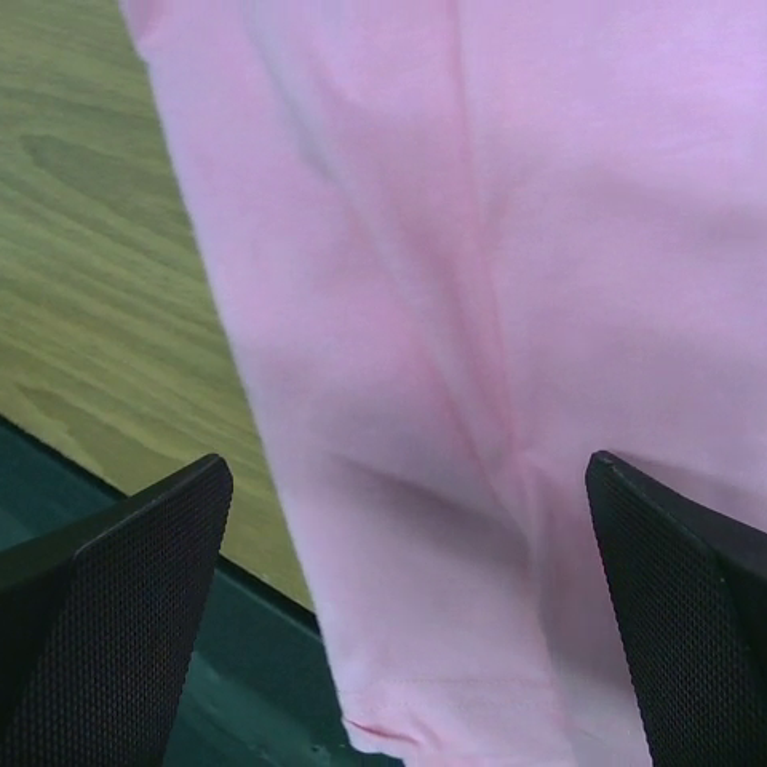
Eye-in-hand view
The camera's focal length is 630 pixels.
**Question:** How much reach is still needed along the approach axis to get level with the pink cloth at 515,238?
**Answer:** 1.8 inches

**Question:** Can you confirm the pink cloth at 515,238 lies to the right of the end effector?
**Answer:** Yes

